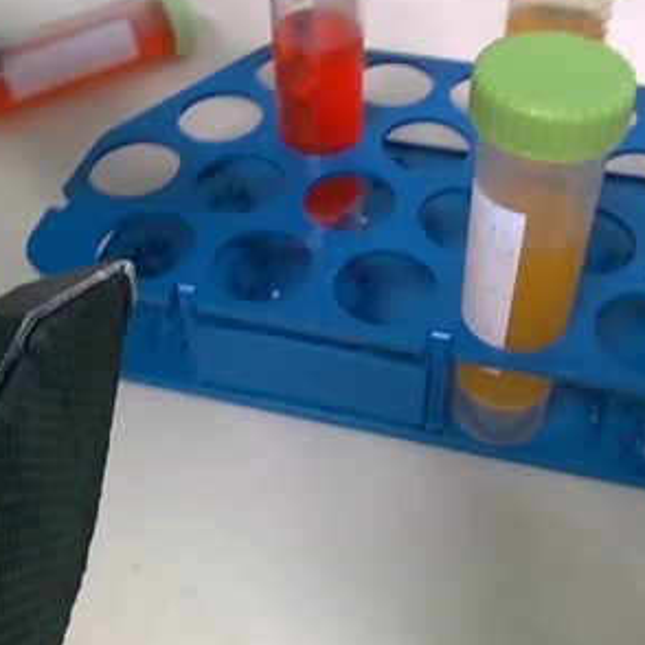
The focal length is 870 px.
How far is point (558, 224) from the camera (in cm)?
18.7
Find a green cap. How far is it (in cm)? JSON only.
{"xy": [553, 93], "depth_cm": 17.0}
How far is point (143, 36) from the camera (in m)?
0.365
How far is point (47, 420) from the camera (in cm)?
7.3
